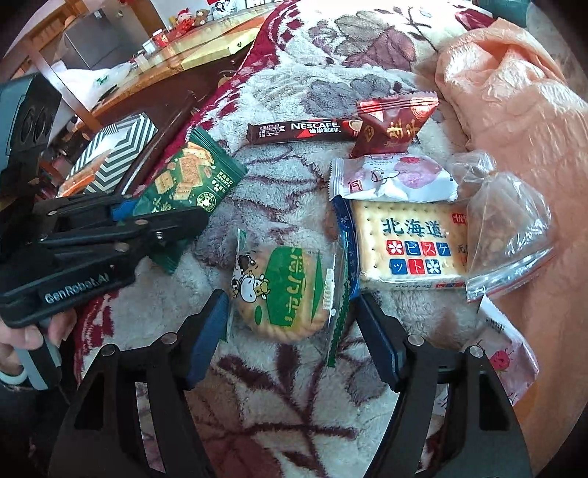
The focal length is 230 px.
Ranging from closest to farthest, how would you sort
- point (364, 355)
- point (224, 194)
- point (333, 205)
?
point (364, 355)
point (333, 205)
point (224, 194)

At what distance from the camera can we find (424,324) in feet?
0.353

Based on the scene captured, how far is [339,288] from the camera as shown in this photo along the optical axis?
109 mm

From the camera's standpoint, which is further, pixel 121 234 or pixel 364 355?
pixel 364 355

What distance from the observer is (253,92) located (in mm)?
236

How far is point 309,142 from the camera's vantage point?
0.175 meters

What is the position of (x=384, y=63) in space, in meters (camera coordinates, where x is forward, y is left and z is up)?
(0.238, -0.139, 0.264)

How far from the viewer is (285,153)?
175 mm

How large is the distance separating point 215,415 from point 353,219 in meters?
0.149

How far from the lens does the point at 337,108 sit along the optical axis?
0.193 meters

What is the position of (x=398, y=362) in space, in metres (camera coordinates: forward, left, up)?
(0.065, -0.038, -0.043)

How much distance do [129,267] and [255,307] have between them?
60mm

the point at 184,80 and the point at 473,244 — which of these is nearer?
the point at 473,244

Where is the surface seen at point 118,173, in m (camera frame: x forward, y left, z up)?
(0.211, 0.213, 0.083)

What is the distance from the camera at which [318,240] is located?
5.24 inches

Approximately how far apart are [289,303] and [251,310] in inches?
0.74

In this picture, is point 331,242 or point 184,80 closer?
point 331,242

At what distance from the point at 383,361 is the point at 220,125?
0.827ft

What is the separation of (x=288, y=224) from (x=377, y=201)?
5.7 cm

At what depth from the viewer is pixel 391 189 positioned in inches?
4.21

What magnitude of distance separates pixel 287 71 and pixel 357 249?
0.886 ft

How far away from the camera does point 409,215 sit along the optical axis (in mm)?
116

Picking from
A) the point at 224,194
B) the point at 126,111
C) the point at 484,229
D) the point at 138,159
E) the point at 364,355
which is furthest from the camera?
the point at 126,111
